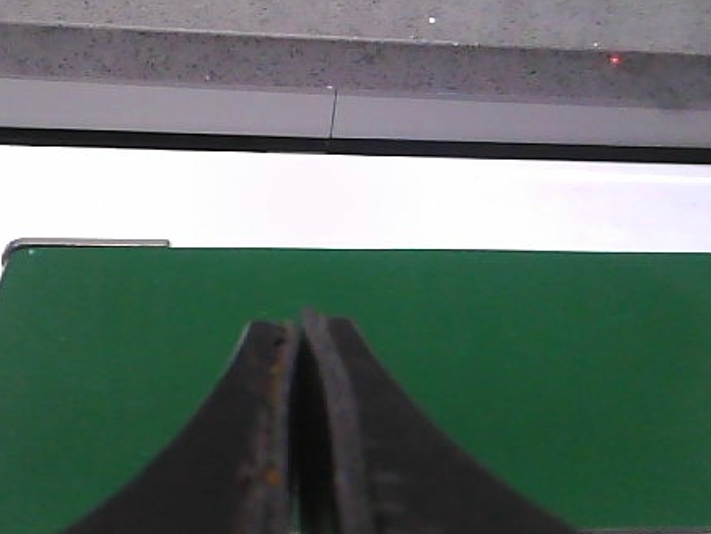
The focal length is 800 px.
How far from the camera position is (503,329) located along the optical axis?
378 millimetres

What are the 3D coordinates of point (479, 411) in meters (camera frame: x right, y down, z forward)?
(0.050, 0.058, 0.342)

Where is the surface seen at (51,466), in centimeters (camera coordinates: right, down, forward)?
(-11.3, 7.3, 29.9)

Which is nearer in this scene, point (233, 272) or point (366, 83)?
point (233, 272)

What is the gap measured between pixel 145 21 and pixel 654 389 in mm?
369

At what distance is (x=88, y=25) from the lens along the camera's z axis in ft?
1.63

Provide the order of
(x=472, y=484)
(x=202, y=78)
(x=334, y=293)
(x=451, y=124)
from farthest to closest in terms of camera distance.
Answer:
(x=451, y=124) > (x=202, y=78) > (x=334, y=293) > (x=472, y=484)

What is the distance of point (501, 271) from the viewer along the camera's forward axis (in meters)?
0.41

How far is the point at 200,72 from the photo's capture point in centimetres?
52.9

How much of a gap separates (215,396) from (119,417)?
0.25 meters

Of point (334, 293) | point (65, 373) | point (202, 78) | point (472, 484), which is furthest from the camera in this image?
point (202, 78)

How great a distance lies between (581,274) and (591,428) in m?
0.09

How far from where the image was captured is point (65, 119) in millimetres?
553

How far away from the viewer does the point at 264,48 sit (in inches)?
20.48

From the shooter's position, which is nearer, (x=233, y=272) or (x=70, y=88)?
(x=233, y=272)

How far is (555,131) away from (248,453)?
560 millimetres

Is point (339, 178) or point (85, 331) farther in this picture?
point (339, 178)

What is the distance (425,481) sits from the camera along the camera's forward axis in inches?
2.86

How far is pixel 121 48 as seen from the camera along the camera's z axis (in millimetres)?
510

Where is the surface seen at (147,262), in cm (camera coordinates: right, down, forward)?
(-10.1, -0.2, 38.3)

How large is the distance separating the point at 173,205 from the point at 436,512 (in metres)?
0.48

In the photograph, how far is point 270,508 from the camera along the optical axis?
67mm

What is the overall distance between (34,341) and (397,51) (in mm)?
308
